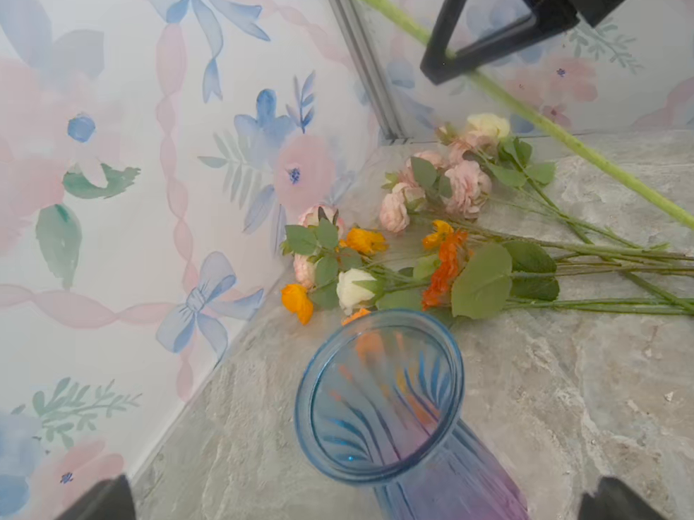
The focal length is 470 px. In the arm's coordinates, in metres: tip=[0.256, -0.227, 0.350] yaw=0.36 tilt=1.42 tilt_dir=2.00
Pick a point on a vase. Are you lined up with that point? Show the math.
Vase: at (461, 487)
Spot straight below the gripper: below the image
Error right in the image ≈ -0.020 m
Error up in the image ≈ 0.104 m
Image right, in the arm's axes = (cos(yaw), sin(yaw)) = (cos(0.36), sin(0.36)) = (0.936, 0.352)
Image up, in the arm's axes = (-sin(yaw), cos(yaw)) = (-0.352, 0.936)
Move = error right × image right + error up × image up = -0.020 × (0.936, 0.352) + 0.104 × (-0.352, 0.936) = (-0.055, 0.090) m
New position = tip + move = (0.256, -0.227) + (-0.055, 0.090) = (0.201, -0.137) m
Length of the move = √((-0.055)² + 0.090²) = 0.105 m
Lined up (within 0.02 m)? 0.105 ≥ 0.02, so no
